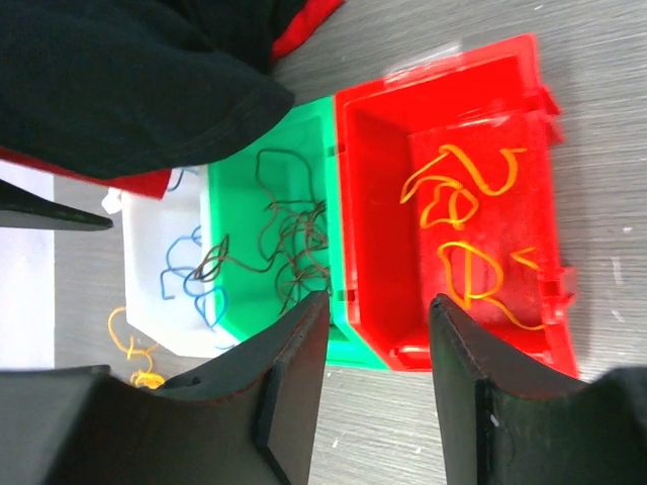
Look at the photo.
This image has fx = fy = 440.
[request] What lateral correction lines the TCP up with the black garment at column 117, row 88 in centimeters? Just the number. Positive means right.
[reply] -10.6
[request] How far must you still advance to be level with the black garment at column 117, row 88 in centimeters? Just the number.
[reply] 8.3
